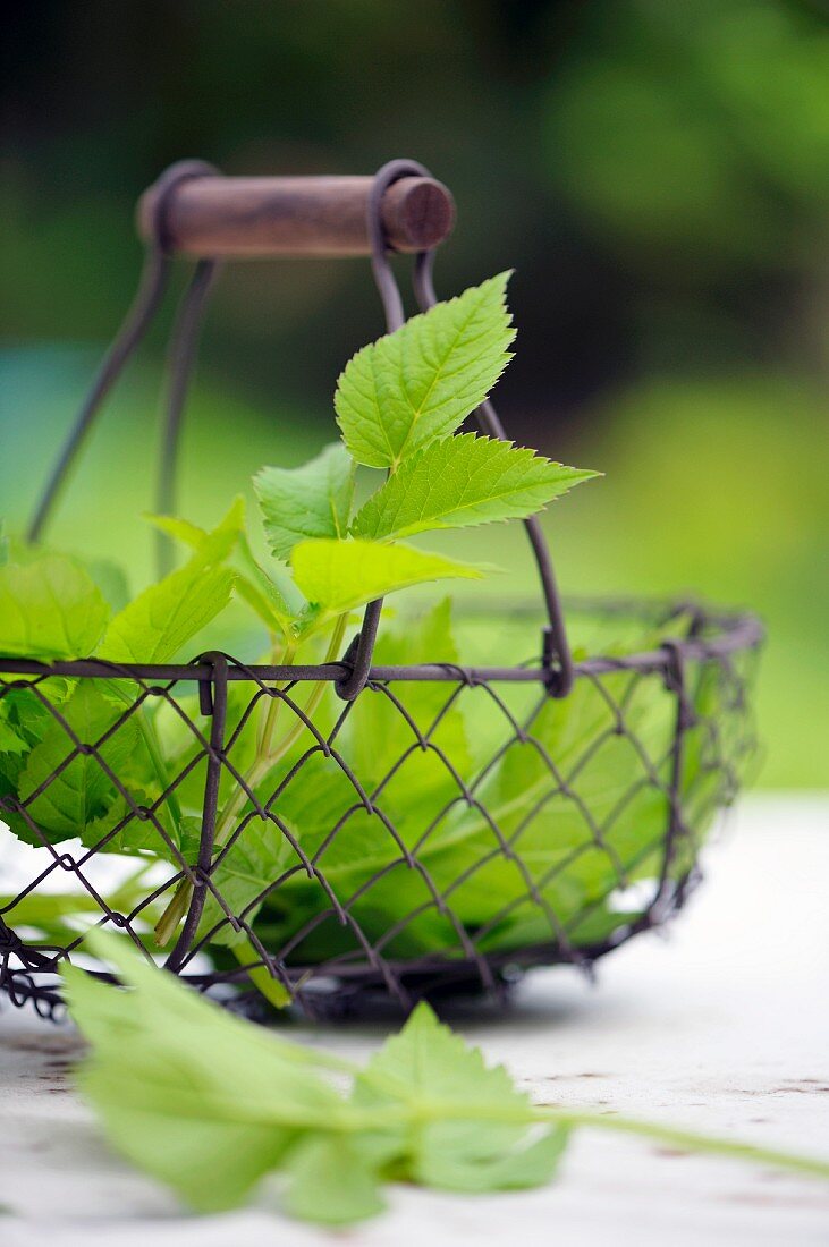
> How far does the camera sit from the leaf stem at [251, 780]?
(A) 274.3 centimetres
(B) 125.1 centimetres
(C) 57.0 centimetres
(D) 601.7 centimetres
(C) 57.0 centimetres
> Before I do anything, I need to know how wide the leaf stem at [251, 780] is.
0.5 centimetres
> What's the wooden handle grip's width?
2.6 centimetres
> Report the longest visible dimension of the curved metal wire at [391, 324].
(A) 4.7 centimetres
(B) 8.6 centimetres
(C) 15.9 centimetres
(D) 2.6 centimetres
(C) 15.9 centimetres
